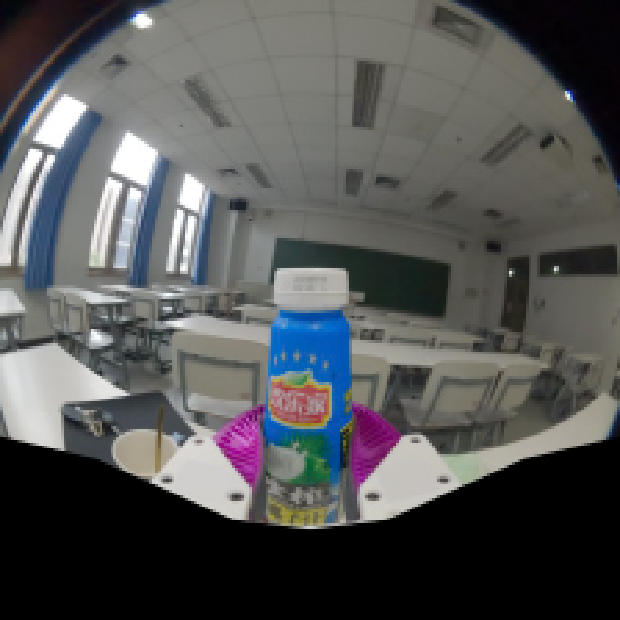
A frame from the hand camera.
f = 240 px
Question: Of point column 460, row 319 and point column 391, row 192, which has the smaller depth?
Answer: point column 391, row 192

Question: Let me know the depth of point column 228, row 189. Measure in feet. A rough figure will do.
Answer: 16

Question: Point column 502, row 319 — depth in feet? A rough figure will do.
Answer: 17

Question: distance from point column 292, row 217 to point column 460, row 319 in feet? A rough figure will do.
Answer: 18

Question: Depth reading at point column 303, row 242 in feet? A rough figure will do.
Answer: 19

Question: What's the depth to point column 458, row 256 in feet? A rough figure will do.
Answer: 19

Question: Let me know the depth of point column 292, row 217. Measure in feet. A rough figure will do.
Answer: 20

